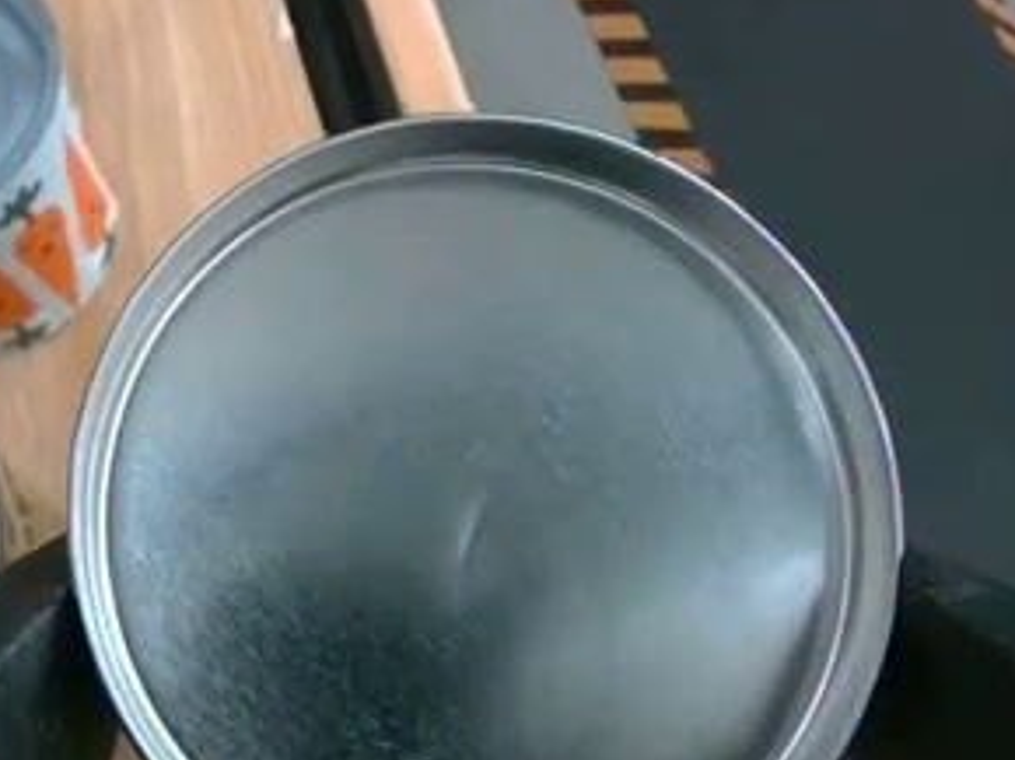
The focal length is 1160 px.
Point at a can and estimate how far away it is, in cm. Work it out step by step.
Pixel: (481, 516)
Edge pixels: (71, 532), (901, 532)
Apparent size = 901 − 71 = 830 px
Real size ≈ 6.5 cm
Distance = focal length × real size ÷ apparent size = 1160 × 6.5 ÷ 830 = 9.1 cm
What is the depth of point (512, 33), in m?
1.33
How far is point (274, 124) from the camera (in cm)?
26.4
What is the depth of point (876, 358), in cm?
120.1
